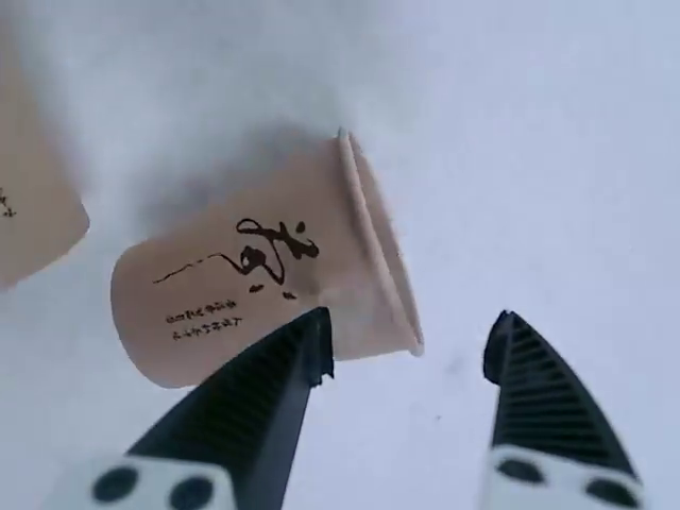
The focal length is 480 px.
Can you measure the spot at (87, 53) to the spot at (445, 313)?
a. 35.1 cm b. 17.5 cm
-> b
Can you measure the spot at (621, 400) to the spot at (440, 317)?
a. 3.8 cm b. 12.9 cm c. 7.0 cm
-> b
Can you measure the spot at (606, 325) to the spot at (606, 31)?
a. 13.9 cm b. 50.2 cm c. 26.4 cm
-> a
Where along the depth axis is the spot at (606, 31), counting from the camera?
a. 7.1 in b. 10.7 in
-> a
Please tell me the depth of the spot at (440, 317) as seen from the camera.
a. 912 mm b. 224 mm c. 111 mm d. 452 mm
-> b
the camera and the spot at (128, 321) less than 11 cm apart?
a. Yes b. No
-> b
